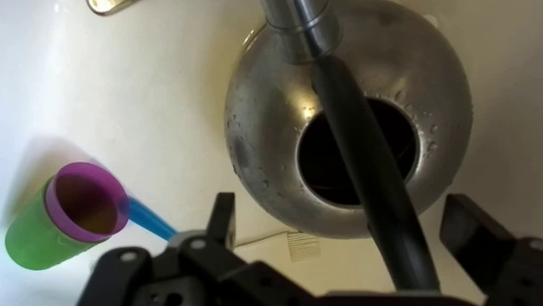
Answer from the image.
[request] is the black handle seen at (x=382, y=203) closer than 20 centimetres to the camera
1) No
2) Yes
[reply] 2)
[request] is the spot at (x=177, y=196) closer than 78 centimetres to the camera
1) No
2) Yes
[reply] 2)
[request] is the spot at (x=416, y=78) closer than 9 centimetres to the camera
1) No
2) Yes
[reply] 1)
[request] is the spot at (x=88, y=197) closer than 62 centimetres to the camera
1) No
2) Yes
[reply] 2)
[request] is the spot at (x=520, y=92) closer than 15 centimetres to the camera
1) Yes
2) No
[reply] 2)
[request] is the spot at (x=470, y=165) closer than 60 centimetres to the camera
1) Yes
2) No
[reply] 1)
